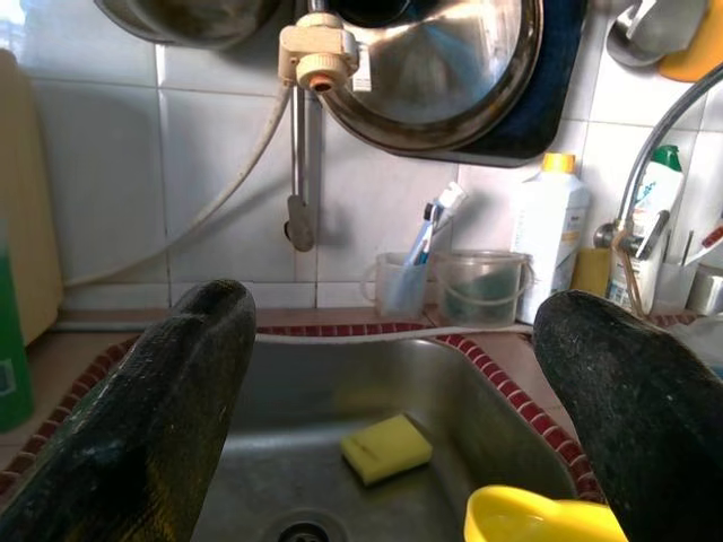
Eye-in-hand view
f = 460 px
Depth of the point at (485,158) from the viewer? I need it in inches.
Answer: Roughly 24.2 in from the viewpoint.
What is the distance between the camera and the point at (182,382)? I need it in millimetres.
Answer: Estimated at 65 mm.
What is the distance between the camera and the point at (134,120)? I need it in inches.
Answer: It's roughly 20.8 in from the lens.
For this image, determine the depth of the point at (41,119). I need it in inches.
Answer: It's about 20.0 in away.
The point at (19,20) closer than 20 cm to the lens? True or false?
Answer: False
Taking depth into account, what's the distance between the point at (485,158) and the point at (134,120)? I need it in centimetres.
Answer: Roughly 44.0 cm in a straight line.
